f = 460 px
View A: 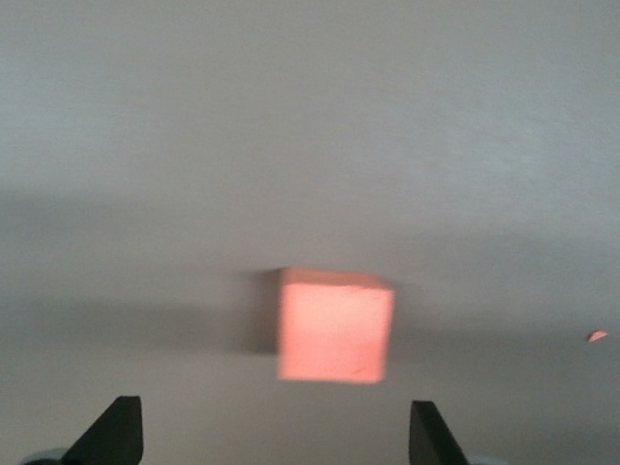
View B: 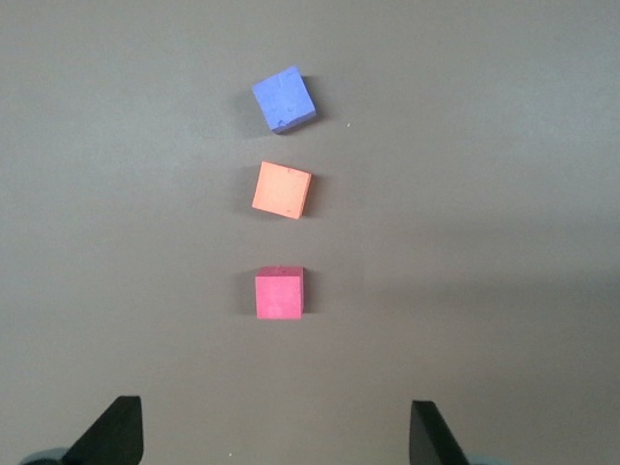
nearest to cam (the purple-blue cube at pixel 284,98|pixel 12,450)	the purple-blue cube at pixel 284,98
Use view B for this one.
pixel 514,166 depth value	623 millimetres
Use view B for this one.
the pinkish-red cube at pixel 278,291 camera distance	600 millimetres
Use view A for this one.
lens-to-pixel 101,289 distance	311 millimetres
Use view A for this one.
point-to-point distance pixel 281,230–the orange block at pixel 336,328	85 millimetres
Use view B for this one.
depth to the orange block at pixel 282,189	588 millimetres
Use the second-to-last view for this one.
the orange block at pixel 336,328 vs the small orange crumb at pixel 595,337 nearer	the orange block
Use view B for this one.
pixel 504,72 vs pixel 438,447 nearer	pixel 438,447
